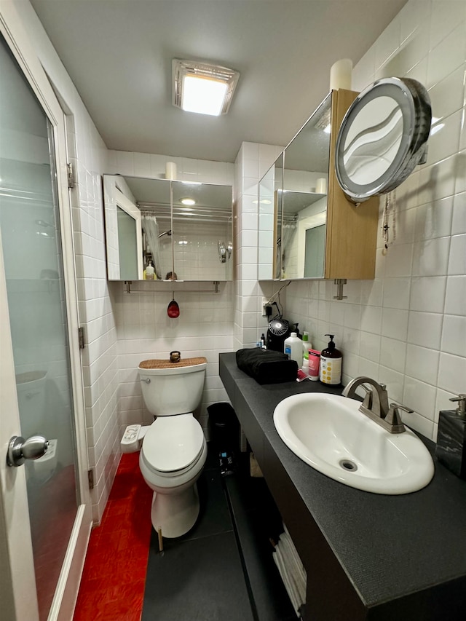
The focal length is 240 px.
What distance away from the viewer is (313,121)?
1.00m

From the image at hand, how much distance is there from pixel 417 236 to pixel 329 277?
287mm

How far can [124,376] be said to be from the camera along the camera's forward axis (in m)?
1.82

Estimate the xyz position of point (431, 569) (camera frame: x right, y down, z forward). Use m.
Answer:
(0.33, 0.43, 0.40)

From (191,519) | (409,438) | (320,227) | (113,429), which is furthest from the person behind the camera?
(113,429)

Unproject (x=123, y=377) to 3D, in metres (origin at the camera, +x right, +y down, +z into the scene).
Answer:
(-0.83, 0.51, 1.82)

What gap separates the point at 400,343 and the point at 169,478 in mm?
1165

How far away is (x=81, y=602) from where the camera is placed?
0.99m

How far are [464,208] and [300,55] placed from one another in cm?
91

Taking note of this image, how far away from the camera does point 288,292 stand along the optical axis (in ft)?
5.55

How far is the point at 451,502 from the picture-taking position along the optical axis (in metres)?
0.53

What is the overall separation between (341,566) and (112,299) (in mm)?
1741

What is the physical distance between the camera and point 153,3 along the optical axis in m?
0.80

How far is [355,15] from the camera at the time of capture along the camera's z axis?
0.83m

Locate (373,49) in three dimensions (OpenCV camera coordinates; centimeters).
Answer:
(54, -101, 93)

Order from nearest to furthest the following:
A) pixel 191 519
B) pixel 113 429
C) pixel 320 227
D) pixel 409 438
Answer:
pixel 409 438, pixel 320 227, pixel 191 519, pixel 113 429

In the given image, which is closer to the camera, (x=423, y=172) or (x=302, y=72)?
(x=423, y=172)

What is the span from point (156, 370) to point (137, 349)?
314mm

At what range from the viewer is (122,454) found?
181 centimetres

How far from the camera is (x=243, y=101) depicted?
1209 mm

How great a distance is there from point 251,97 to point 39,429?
5.53 feet

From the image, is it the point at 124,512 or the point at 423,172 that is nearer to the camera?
the point at 423,172

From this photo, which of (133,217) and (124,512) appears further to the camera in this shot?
(133,217)
